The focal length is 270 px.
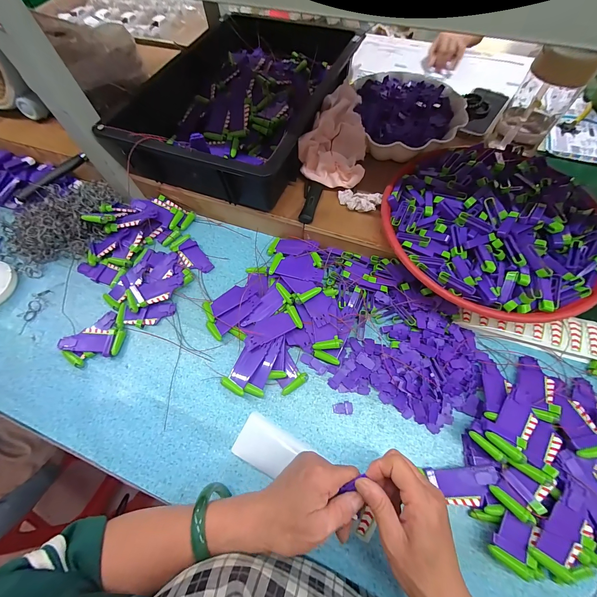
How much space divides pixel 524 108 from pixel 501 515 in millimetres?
600

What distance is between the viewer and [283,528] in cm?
24.2

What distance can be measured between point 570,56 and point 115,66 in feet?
2.406

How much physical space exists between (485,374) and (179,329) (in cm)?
45.8

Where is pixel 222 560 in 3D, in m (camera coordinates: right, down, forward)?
(-0.066, 0.226, 0.235)

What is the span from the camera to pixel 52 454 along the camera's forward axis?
56.6cm

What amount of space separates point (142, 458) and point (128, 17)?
4.273 feet

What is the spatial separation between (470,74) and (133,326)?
3.496ft

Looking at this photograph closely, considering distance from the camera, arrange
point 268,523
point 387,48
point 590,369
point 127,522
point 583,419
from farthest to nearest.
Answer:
point 387,48, point 590,369, point 583,419, point 127,522, point 268,523

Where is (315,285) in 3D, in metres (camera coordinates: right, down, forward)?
(0.026, -0.020, 0.428)

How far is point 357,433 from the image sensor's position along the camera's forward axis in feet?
1.198

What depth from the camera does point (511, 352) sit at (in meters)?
0.397

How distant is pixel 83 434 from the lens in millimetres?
377

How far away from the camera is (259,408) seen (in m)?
0.383

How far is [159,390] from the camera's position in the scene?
39.8 cm

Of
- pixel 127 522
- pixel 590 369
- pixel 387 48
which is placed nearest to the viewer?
pixel 127 522

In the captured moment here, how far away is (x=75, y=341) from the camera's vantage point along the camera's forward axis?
419 mm

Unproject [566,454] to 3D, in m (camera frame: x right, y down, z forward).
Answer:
(0.310, 0.180, 0.315)

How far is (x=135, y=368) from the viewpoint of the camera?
0.413 m

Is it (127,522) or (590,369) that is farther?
(590,369)

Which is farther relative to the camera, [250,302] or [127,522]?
[250,302]

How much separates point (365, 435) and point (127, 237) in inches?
19.77
